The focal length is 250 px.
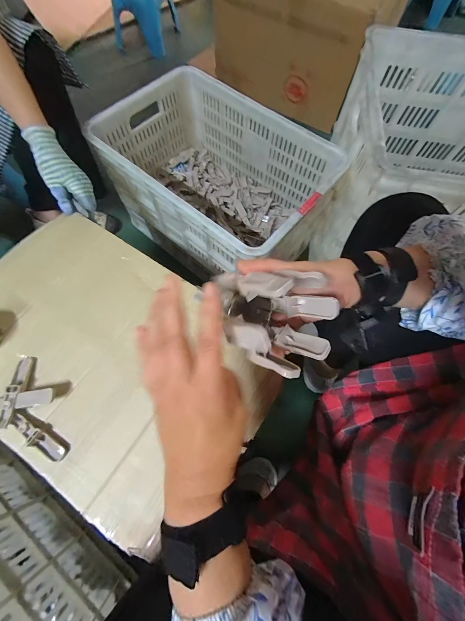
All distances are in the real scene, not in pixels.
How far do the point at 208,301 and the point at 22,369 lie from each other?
372 millimetres

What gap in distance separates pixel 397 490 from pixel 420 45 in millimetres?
909

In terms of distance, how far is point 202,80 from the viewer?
2.145 feet

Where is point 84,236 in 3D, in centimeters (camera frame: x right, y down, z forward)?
(-28.2, -14.1, 47.3)

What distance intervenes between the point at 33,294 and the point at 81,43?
1563 mm

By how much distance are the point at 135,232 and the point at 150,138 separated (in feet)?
0.907

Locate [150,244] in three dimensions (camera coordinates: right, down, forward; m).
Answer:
(-0.275, -0.222, 0.829)

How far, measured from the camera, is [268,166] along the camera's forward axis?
0.714m

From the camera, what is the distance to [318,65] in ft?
2.984

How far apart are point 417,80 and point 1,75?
0.914 m

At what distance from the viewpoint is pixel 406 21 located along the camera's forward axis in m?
1.265

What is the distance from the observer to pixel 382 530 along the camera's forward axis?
0.790ft

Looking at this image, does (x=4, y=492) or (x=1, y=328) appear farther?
(x=4, y=492)

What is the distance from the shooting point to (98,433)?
36.0 cm

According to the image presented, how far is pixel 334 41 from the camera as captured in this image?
83.3 cm

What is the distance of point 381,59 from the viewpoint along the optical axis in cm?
59.9

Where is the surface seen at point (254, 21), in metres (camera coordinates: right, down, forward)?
(0.077, -1.024, 0.870)

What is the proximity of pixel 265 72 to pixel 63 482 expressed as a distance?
141.9 cm

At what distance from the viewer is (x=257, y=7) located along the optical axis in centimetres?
83.5

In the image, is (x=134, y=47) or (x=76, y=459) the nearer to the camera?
(x=76, y=459)

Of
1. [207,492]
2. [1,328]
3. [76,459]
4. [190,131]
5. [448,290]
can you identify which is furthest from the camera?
[190,131]

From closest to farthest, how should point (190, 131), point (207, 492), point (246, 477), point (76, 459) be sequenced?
point (207, 492) → point (76, 459) → point (246, 477) → point (190, 131)
